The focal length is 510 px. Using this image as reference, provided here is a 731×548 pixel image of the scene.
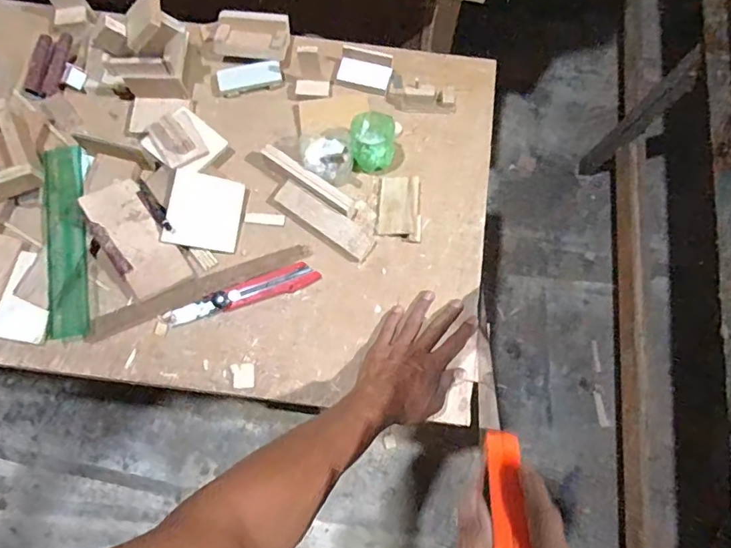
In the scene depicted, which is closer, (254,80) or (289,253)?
(289,253)

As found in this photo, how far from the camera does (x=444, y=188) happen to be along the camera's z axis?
69.2cm

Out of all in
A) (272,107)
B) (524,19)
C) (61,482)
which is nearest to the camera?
(272,107)

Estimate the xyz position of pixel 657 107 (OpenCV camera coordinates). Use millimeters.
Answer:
(726, -416, 1237)

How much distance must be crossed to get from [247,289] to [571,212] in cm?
119.4

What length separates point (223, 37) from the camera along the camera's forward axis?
71.8 cm

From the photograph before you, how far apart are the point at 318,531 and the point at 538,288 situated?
868 millimetres

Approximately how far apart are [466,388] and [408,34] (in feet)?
2.145

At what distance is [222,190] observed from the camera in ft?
2.179

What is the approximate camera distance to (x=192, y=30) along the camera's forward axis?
29.37 inches

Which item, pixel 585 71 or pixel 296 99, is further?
pixel 585 71

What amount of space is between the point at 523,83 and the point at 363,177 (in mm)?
1176

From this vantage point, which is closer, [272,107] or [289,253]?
[289,253]

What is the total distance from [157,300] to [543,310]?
1108 mm

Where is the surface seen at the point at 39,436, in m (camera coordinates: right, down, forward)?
(-0.813, 0.408, 1.308)

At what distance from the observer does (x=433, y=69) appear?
71.9 centimetres

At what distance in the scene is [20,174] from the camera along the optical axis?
0.626m

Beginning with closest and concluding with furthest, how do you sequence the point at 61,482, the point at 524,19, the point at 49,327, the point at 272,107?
1. the point at 49,327
2. the point at 272,107
3. the point at 61,482
4. the point at 524,19

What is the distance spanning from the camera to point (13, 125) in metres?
0.660

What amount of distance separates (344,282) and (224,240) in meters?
0.162

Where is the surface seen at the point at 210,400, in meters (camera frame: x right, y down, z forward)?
(-0.406, 0.334, 1.359)

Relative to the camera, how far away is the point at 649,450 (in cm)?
110.8

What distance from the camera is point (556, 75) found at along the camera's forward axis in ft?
5.325
